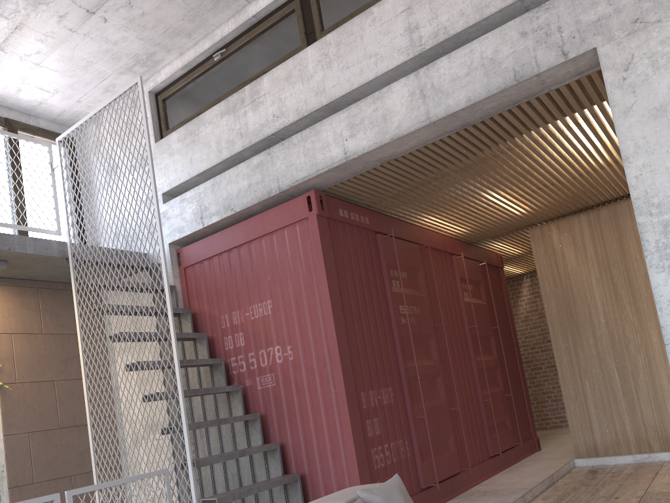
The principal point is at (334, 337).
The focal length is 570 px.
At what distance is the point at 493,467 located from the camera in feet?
23.5

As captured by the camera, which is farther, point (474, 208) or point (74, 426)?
point (474, 208)

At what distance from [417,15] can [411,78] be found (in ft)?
1.56

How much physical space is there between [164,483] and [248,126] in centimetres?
331

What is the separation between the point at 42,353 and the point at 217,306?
192 centimetres

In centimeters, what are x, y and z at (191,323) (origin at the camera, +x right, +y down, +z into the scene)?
(-148, -15, 590)

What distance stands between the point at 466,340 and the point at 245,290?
10.3ft

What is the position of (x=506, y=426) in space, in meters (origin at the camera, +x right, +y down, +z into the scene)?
(2.35, 1.20, 7.85)

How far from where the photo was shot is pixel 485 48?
4.08 meters

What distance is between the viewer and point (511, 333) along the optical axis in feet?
29.0

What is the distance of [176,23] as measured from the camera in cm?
552

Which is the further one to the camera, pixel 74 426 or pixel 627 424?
pixel 627 424

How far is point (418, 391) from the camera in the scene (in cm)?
600

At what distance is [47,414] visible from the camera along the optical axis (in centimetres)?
590

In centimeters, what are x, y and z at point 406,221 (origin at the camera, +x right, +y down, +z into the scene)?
(84, -136, 674)

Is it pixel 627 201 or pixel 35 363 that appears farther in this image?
pixel 627 201

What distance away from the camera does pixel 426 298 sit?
6549mm

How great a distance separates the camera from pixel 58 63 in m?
5.82

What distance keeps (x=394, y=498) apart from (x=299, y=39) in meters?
4.20

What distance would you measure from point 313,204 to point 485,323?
3741 mm

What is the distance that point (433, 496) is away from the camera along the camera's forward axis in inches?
228

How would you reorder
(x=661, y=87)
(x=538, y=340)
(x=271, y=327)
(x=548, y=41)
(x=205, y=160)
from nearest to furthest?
(x=661, y=87) → (x=548, y=41) → (x=271, y=327) → (x=205, y=160) → (x=538, y=340)

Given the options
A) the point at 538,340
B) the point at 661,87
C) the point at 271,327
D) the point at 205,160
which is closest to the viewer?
the point at 661,87
